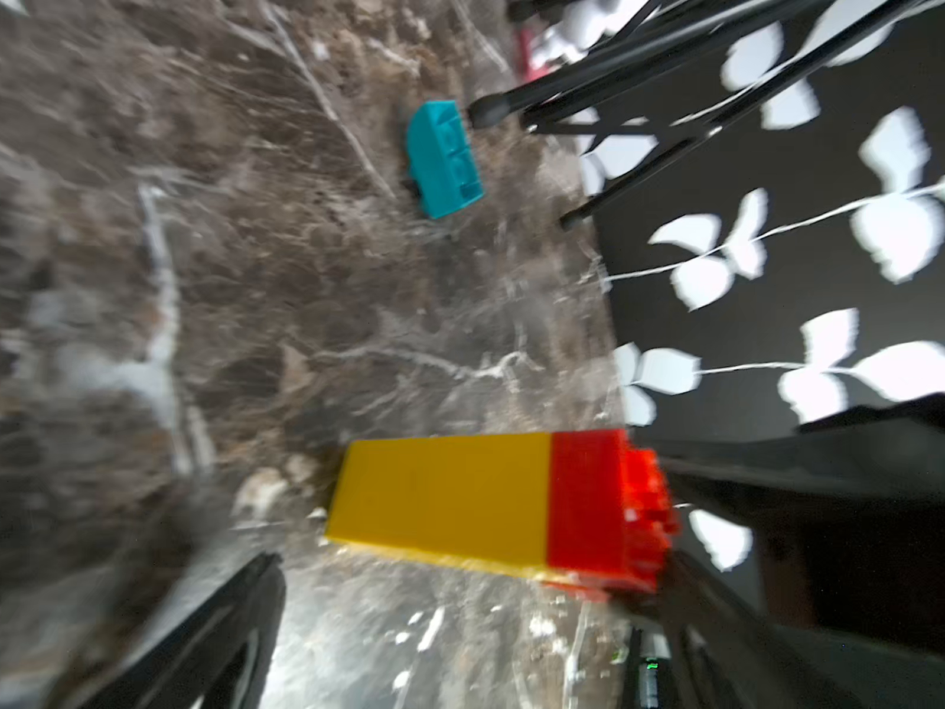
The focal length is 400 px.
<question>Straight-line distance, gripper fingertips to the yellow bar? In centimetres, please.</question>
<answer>~2.2 centimetres.</answer>
